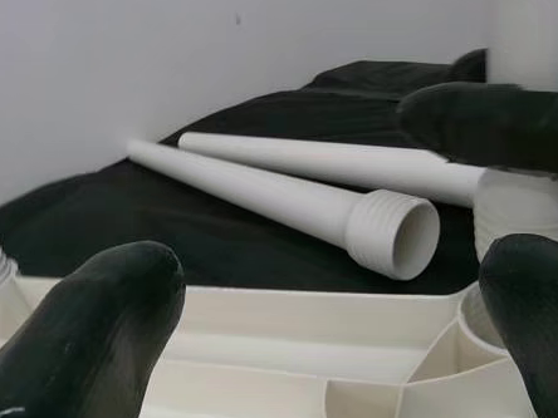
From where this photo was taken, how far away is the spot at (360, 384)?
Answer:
~18.4 cm
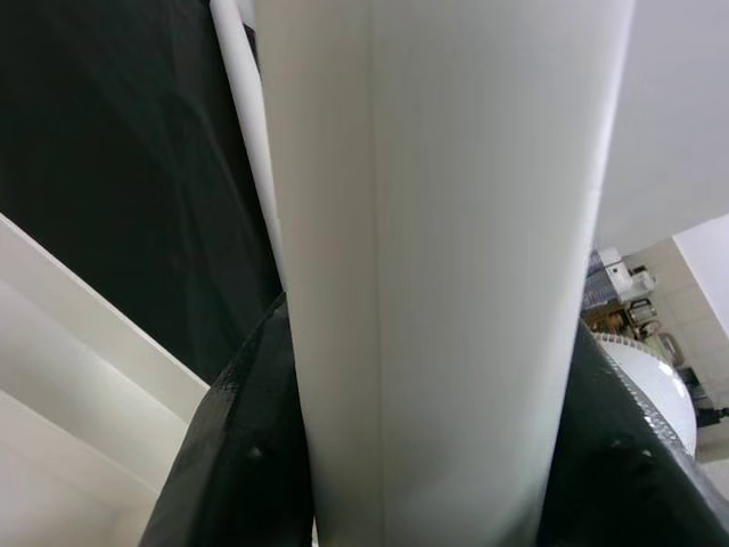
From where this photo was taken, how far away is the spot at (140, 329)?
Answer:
~21.8 cm
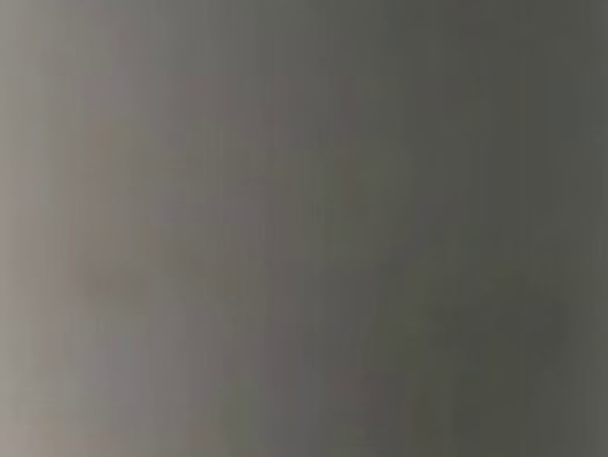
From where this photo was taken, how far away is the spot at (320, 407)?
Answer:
~4.9 cm
